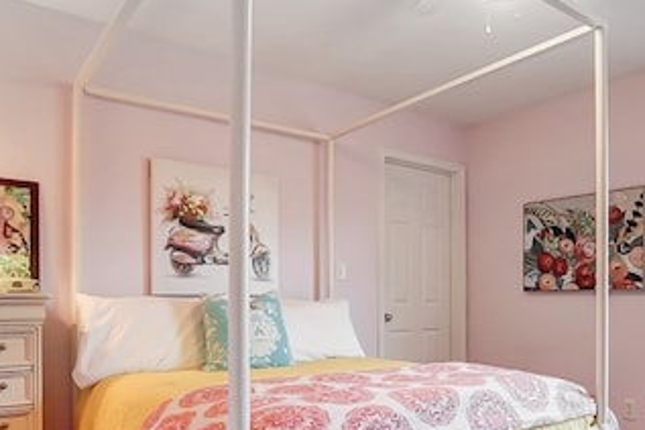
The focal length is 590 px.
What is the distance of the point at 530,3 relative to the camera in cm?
275

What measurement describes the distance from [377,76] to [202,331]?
6.24 ft

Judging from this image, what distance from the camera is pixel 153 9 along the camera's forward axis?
3188 millimetres

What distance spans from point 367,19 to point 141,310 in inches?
68.8

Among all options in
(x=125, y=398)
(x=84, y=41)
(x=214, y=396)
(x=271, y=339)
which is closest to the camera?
(x=214, y=396)

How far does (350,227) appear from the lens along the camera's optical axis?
3.99 m

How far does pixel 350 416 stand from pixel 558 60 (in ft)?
8.82

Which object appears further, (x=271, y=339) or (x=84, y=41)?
(x=84, y=41)

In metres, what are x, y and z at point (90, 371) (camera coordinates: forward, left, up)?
(2.66, 0.95, -0.68)

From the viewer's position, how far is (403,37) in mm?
3236

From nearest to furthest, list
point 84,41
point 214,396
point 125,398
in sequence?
point 214,396 → point 125,398 → point 84,41

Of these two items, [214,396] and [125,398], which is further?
[125,398]

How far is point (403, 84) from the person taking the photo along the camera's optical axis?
12.8ft

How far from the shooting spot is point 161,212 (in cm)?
337

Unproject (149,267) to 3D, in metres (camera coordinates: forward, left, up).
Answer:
(3.31, 0.86, -0.30)

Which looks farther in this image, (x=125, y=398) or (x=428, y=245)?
(x=428, y=245)

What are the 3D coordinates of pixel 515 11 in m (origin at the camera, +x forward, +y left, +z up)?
(2.84, -0.94, 0.97)

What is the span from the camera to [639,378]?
3147mm

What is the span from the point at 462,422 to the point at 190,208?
2173mm

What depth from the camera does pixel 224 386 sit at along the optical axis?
198 centimetres

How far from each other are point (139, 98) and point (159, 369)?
1.35 meters

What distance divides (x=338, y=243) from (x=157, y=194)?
1.13 meters

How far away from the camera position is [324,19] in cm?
310
